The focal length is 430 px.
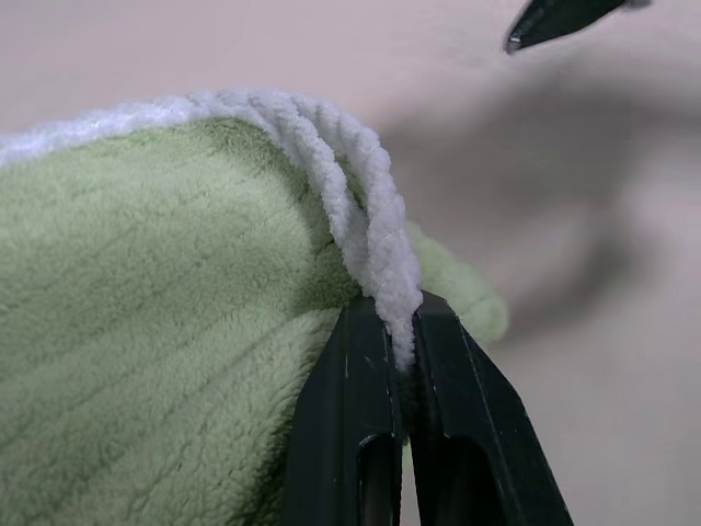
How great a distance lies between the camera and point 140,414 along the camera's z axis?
7.8cm

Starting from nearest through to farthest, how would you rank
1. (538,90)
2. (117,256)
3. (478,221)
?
(117,256) < (478,221) < (538,90)

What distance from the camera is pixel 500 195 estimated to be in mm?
172

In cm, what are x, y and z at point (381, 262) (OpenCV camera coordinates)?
(0.6, -0.1, 7.9)

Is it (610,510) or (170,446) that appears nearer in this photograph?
(170,446)

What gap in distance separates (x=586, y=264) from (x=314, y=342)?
0.392ft

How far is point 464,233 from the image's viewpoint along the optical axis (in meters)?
0.16

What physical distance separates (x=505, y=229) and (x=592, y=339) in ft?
0.16

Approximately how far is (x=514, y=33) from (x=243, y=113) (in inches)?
2.94

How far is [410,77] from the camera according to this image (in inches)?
8.47

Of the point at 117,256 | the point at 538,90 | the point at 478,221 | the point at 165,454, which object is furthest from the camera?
the point at 538,90

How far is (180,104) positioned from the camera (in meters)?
0.12

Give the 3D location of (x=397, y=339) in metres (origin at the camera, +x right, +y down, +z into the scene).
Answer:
(0.008, 0.012, 0.073)

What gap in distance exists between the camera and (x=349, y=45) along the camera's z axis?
0.756 ft

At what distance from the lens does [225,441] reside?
71mm

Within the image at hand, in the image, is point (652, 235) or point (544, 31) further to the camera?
point (652, 235)

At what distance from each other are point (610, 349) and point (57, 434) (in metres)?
0.15

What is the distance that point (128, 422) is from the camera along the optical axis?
0.08 metres

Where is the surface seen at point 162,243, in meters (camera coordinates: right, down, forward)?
(-0.043, -0.005, 0.099)

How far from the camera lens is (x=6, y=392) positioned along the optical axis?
80mm

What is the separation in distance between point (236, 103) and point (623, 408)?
0.471 feet

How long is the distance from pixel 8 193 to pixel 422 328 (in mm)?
99

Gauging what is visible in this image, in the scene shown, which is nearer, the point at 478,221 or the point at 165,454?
the point at 165,454
